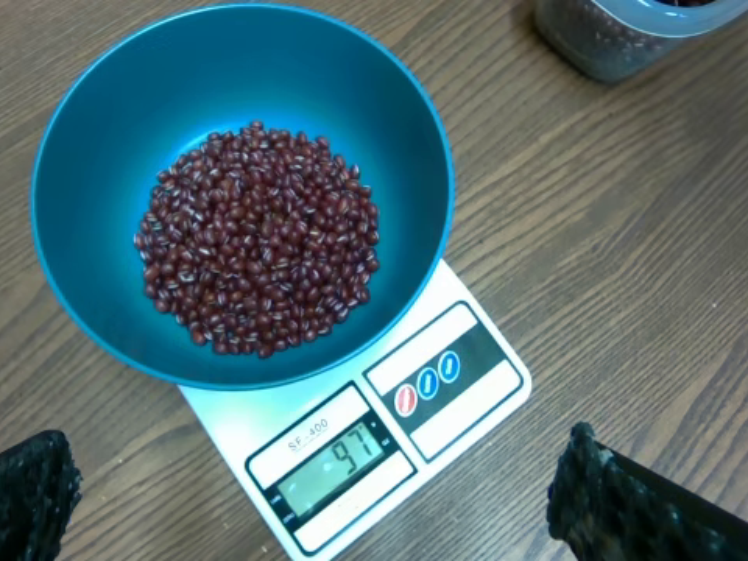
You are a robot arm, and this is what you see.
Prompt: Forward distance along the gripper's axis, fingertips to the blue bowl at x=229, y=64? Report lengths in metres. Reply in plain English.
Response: The forward offset of the blue bowl at x=229, y=64 from the gripper's fingertips along the gripper's axis is 0.198 m.

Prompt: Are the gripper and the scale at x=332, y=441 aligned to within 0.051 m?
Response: No.

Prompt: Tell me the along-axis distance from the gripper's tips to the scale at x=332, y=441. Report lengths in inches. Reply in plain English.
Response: The gripper's remaining advance to be level with the scale at x=332, y=441 is 4.8 in.

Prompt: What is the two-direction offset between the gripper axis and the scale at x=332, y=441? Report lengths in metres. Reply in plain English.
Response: In gripper coordinates, pointing the fingers straight at the scale at x=332, y=441 calls for a shift of 0.006 m to the right and 0.111 m down.

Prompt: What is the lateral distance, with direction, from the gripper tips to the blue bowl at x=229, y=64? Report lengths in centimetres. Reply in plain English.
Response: To line the gripper up with the blue bowl at x=229, y=64, it needs to move 4.5 cm to the left.

